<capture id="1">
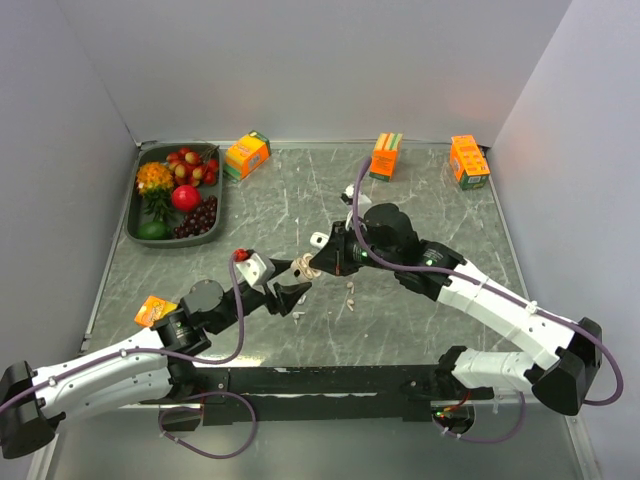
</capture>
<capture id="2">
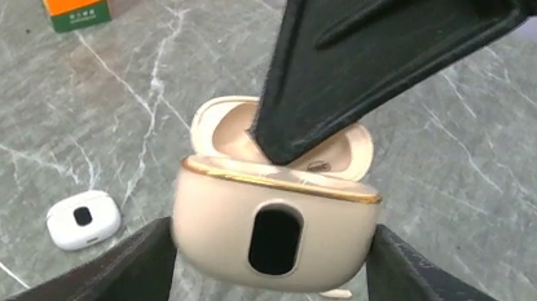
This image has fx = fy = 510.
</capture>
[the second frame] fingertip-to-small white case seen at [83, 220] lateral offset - Left by 6.1 inches.
